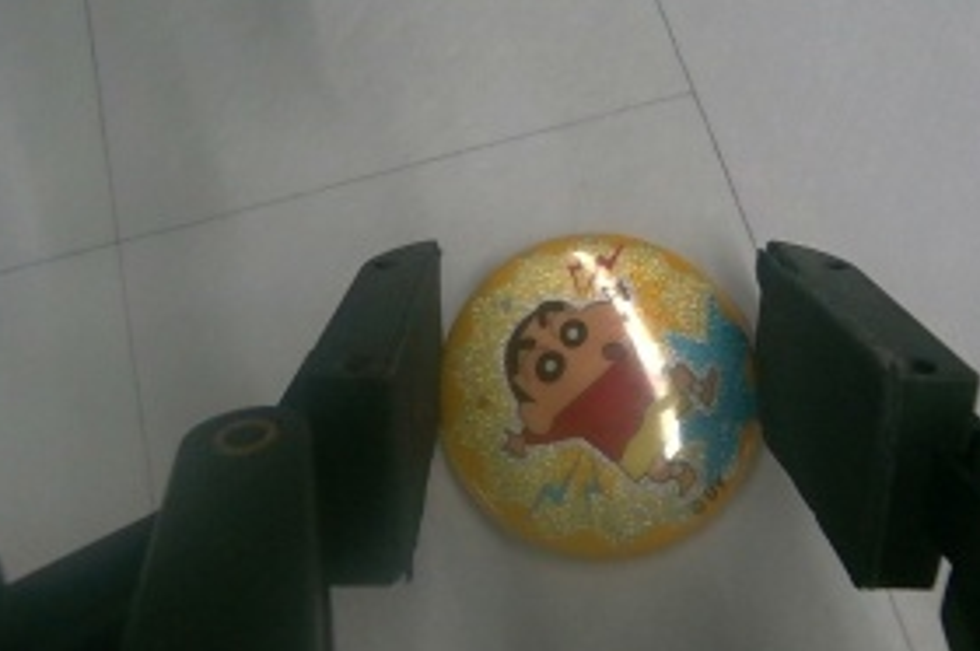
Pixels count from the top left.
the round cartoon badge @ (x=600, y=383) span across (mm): 41
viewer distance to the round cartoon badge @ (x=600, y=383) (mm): 103
